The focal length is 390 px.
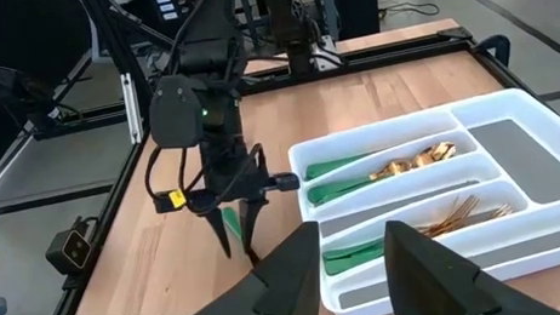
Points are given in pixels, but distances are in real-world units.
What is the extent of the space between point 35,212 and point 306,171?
2440 mm

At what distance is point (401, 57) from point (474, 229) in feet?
1.818

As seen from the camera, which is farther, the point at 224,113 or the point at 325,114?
the point at 325,114

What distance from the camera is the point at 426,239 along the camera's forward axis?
0.089 metres

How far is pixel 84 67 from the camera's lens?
3.787 metres

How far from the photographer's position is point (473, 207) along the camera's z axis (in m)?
0.480

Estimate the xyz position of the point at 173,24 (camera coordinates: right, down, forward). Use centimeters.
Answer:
(-56.3, -71.2, 221.5)

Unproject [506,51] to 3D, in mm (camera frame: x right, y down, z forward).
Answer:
(476, -224, 797)

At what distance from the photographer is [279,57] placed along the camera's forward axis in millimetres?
984

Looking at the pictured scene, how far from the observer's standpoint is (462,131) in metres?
0.566

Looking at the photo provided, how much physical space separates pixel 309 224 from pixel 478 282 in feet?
0.144

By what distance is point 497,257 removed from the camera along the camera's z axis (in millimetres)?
430

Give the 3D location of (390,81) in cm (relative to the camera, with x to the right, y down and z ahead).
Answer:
(23.6, -16.0, 82.6)

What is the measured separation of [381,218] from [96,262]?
421 millimetres

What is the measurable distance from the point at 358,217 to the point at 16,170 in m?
3.195

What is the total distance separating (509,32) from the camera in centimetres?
269.7

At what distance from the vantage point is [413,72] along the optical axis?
83.6cm

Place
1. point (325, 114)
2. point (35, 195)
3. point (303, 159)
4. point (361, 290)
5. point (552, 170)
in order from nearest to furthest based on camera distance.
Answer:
point (361, 290) → point (552, 170) → point (303, 159) → point (325, 114) → point (35, 195)

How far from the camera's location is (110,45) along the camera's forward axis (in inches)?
32.87

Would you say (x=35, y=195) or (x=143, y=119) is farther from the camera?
(x=35, y=195)

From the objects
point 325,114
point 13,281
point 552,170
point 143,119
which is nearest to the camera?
point 552,170

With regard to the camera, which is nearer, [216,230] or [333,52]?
[216,230]

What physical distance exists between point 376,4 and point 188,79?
260.2cm
